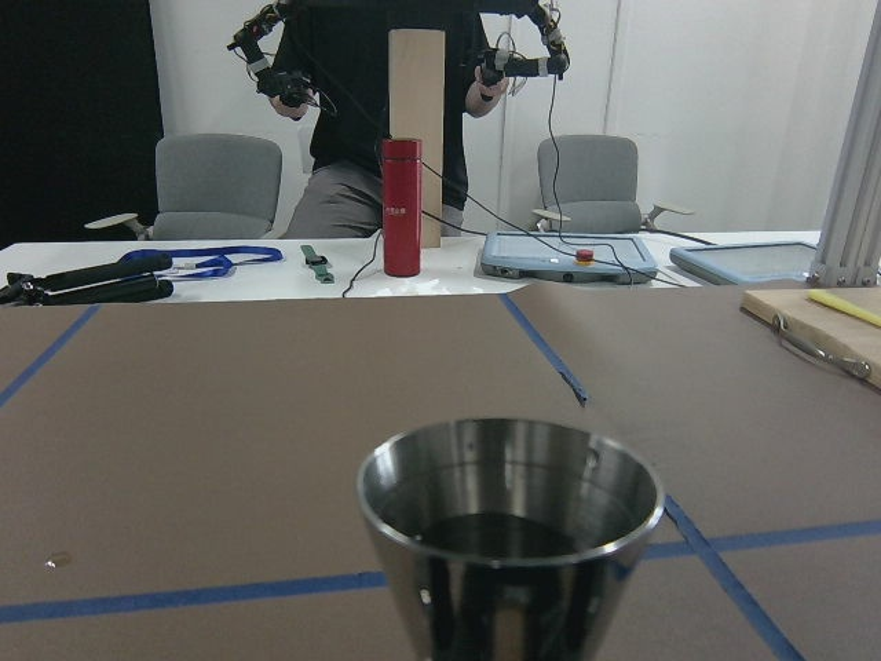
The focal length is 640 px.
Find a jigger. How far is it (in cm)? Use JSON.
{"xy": [510, 526], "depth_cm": 19.7}
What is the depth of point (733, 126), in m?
2.68
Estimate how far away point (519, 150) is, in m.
2.55
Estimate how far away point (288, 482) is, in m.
0.36
